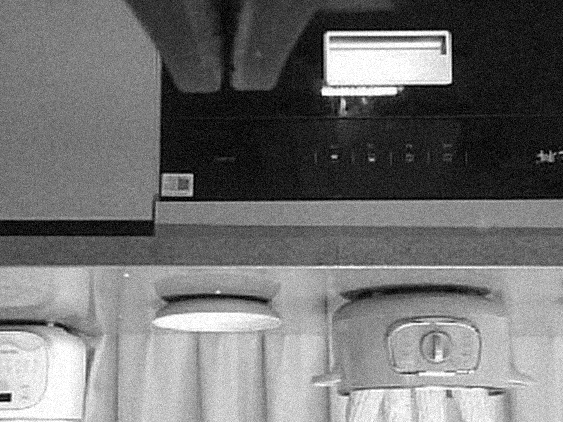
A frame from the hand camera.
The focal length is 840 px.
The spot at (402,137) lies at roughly 104.8cm from the camera.
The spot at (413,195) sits 103.0cm from the camera.
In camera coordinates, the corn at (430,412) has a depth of 125.4cm.
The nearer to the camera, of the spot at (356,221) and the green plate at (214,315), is the spot at (356,221).
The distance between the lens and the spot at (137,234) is 99.5cm.
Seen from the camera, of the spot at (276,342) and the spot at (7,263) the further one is the spot at (276,342).
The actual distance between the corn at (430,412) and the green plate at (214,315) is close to 34.7cm.
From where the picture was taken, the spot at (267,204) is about 102.2cm away.
